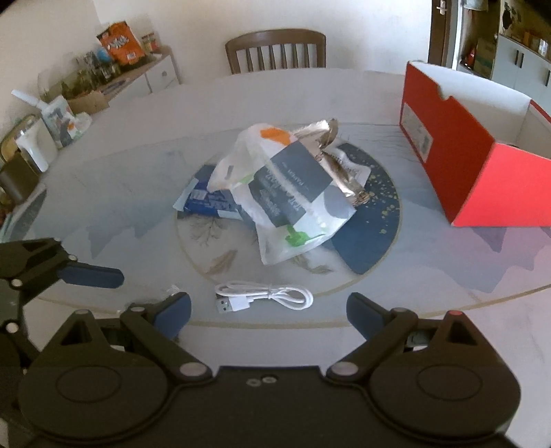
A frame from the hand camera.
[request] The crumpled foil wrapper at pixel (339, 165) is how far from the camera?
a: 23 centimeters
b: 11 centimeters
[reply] a
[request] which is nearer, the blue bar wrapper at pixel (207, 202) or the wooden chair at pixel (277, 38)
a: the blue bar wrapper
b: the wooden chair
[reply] a
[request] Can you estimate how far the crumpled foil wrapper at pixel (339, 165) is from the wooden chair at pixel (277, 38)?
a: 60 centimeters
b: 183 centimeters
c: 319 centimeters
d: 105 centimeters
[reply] d
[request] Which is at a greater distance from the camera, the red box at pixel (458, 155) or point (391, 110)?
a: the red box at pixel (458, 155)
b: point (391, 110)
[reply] b
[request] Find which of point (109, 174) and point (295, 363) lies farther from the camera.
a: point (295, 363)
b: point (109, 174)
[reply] b
